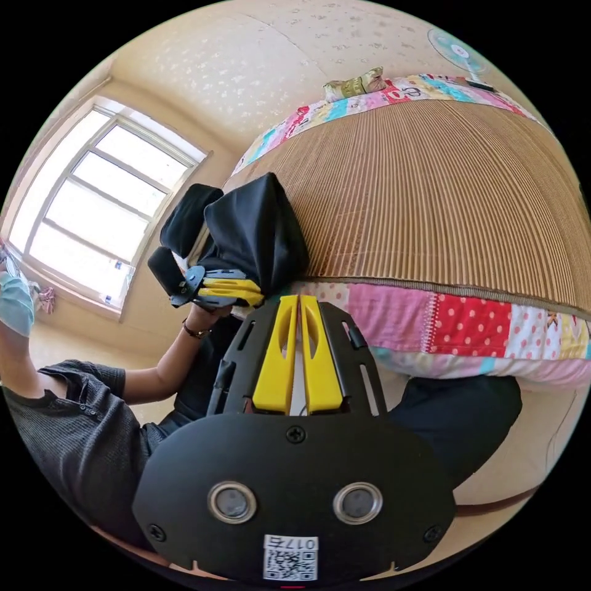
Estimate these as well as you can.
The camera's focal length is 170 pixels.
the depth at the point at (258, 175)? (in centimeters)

Approximately 93.4 centimeters.

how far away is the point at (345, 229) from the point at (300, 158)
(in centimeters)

Approximately 62.3 centimeters.

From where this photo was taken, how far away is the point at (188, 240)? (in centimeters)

Approximately 89.7 centimeters.

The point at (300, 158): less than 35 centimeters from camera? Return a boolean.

False

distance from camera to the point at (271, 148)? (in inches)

Approximately 42.7 inches.

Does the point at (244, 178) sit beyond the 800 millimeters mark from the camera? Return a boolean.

True

